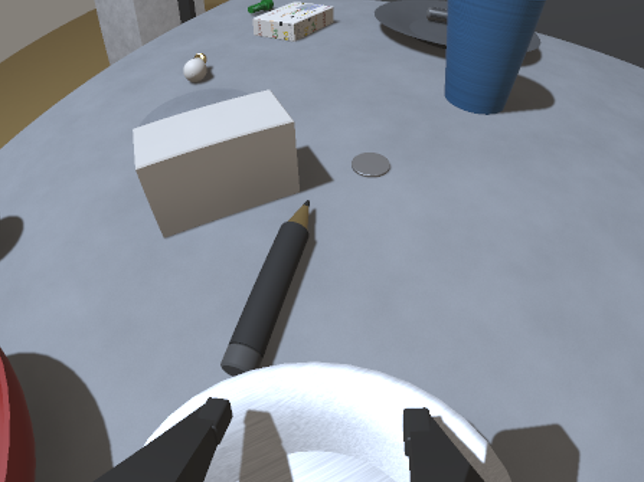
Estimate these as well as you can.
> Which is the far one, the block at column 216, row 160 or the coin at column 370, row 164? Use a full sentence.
Comparing the block at column 216, row 160 with the coin at column 370, row 164, the object at greater depth is the coin.
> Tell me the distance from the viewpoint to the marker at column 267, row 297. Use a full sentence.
The marker at column 267, row 297 appears at a camera distance of 173 mm.
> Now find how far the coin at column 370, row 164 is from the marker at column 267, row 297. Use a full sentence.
From the marker at column 267, row 297 to the coin at column 370, row 164 it is 122 mm.
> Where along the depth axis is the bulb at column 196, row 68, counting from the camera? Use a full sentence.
In camera coordinates, the bulb at column 196, row 68 has a depth of 339 mm.
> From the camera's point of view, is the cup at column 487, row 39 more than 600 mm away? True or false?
false
